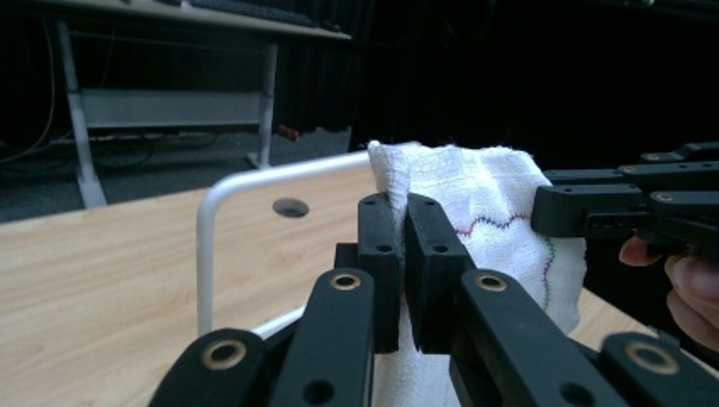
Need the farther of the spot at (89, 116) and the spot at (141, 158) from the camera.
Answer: spot at (141, 158)
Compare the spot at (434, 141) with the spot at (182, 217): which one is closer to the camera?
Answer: spot at (182, 217)
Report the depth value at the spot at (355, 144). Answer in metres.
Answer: 1.65
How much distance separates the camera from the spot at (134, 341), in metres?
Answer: 0.29
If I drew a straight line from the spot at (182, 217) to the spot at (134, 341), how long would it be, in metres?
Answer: 0.17
